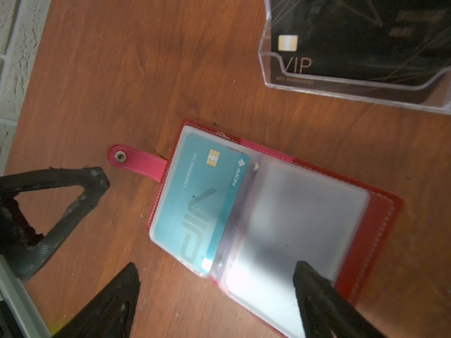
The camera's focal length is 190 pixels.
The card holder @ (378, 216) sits 9.3 cm from the gripper's fingertips.
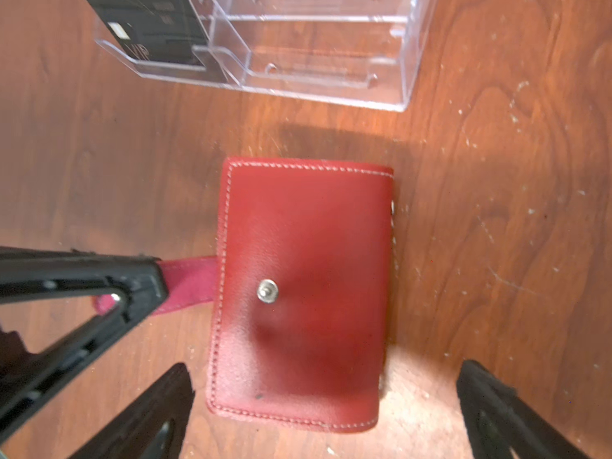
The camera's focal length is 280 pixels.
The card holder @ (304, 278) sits 3.5 cm from the gripper's fingertips.
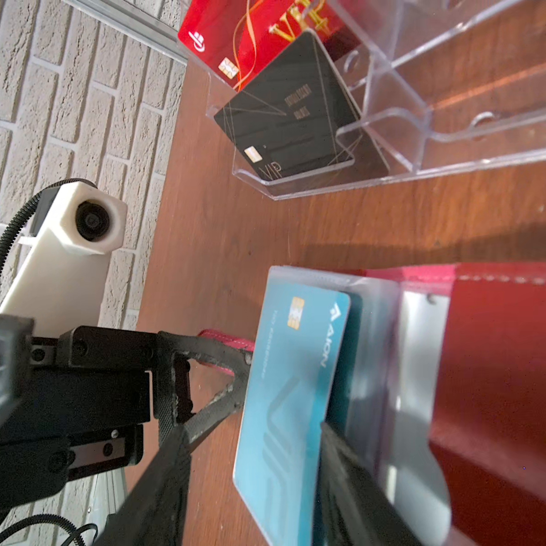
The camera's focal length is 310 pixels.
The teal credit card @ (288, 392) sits 2.3 cm from the gripper's fingertips.
